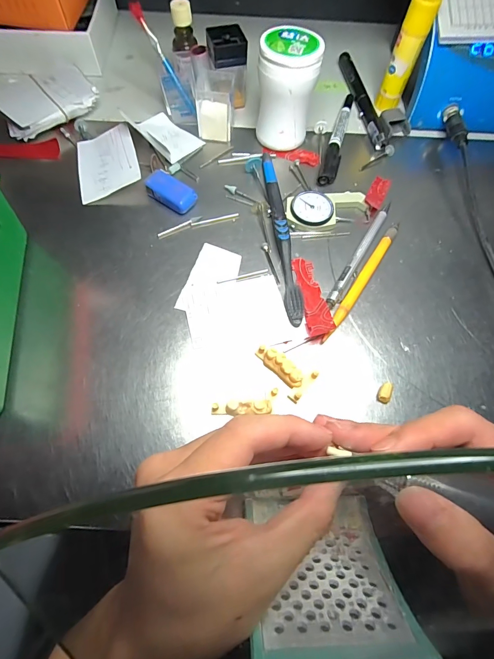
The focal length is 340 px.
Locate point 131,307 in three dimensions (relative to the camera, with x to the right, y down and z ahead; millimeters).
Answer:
(-90, -17, 269)

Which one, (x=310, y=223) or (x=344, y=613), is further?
(x=310, y=223)

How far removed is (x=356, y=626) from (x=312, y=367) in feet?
0.48

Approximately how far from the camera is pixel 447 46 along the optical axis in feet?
1.03

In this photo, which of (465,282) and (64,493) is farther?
(465,282)

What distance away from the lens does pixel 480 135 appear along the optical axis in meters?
0.36

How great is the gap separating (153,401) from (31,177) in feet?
0.82

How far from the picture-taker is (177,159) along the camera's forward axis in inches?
12.95

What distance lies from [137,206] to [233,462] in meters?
0.25

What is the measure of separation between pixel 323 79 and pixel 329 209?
205 mm

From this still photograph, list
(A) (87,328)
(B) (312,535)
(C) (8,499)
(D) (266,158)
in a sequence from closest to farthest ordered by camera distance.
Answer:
(B) (312,535) < (C) (8,499) < (A) (87,328) < (D) (266,158)

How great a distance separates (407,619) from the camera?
6.07 inches

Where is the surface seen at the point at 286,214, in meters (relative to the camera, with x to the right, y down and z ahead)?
(0.034, -0.101, 0.302)

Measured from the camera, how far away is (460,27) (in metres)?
0.30

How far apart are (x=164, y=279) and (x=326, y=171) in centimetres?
18.0

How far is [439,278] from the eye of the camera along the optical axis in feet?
0.95

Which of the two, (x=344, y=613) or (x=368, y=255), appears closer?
(x=344, y=613)

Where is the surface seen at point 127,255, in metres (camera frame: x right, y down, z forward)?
(-0.100, -0.061, 0.287)

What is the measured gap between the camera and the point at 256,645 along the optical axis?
0.14 meters

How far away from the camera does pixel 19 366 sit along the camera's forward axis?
0.25 meters

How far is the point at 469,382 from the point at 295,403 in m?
0.13

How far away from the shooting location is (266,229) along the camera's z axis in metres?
0.30

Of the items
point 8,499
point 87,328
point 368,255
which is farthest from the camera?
point 368,255
